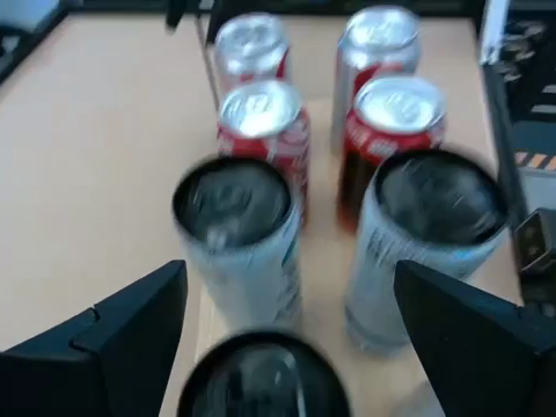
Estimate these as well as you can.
Camera-to-surface at (254, 52) range? (in cm) Digits only.

29.8

Is it the case that the surface at (150, 225) is closer to the camera than the surface at (204, 185)?

No

Give the depth of the surface at (231, 246) relative to the camera. (in cm) Digits only.

15.6

The surface at (23, 22) nearer to the lens than the surface at (426, 234)?

No

